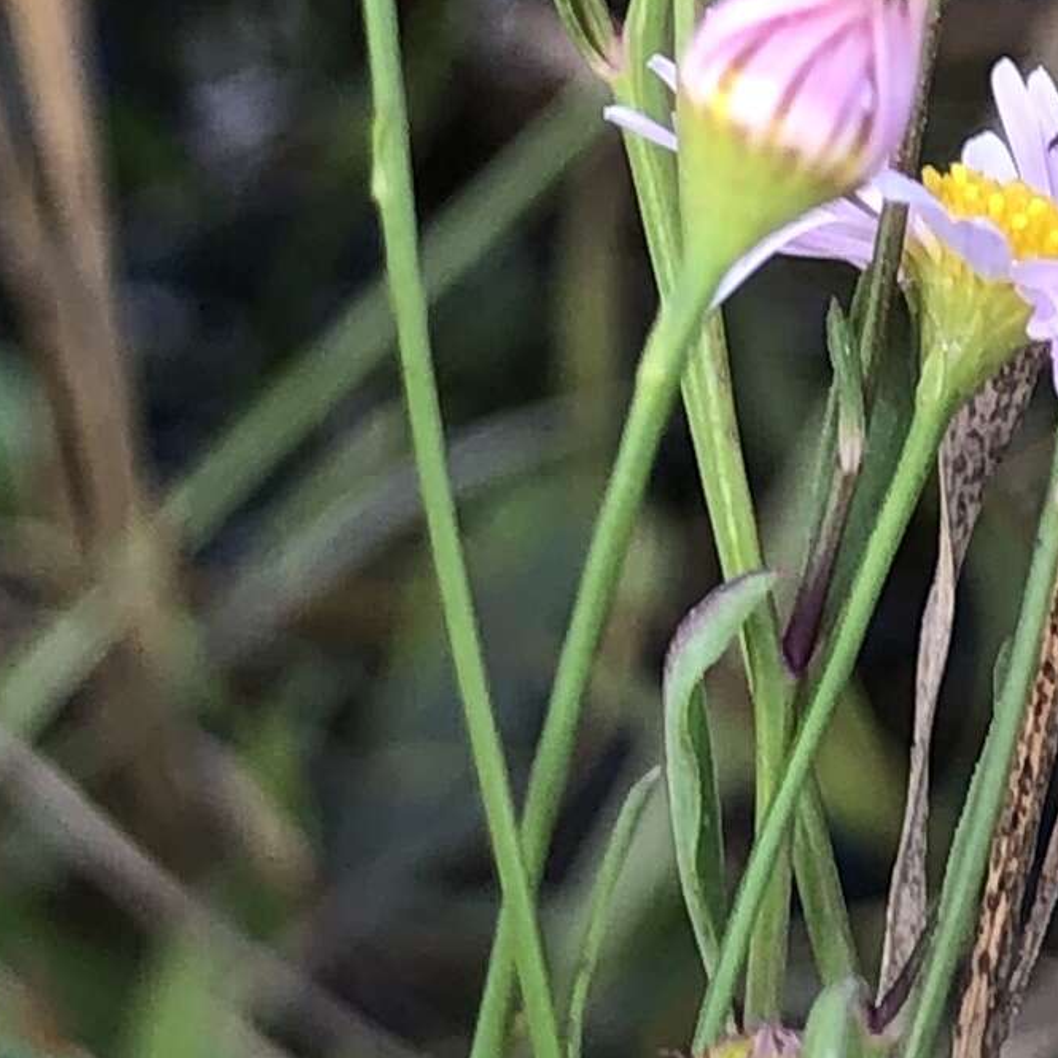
1. Tell me the distance between the camera and the green stem at x=443, y=538. (Unit: cm) Roughly is fine.
11
2. Depth to the green leaf at x=694, y=750, please. (Unit: cm) Roughly is fine.
13
